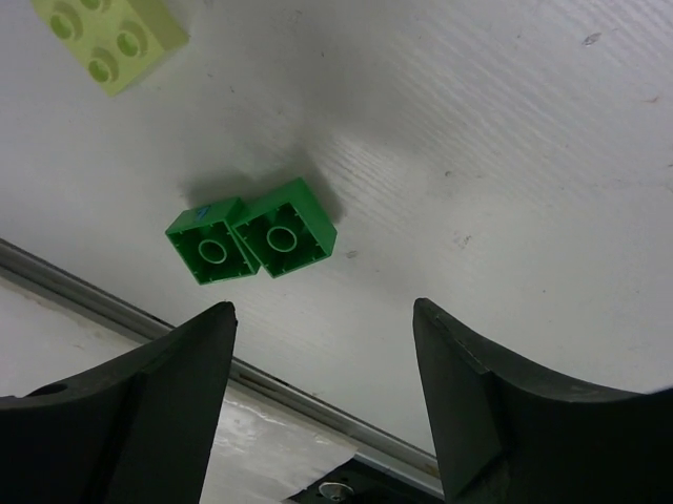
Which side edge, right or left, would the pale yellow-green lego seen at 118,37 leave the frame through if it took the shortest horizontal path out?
left
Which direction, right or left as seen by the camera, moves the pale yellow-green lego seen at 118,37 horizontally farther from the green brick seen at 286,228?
left
